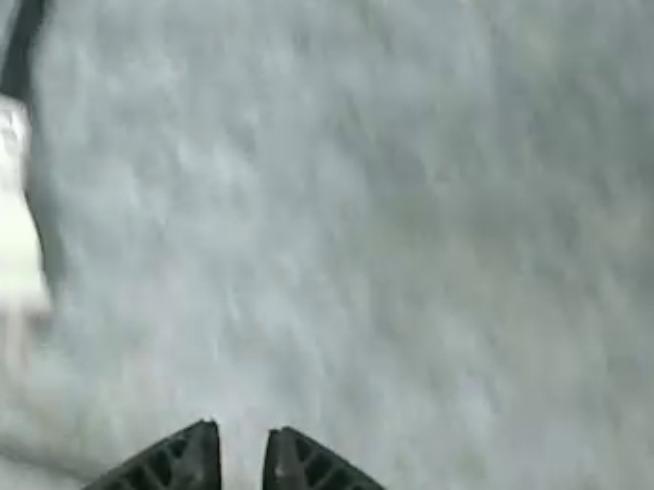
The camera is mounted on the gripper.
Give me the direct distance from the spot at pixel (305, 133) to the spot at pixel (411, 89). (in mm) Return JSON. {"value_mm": 25}
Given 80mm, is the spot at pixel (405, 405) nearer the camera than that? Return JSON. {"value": false}
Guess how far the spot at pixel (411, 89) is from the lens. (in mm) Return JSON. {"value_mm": 191}
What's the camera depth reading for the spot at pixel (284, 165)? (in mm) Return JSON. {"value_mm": 194}
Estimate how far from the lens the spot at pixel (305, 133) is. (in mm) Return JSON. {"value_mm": 193}
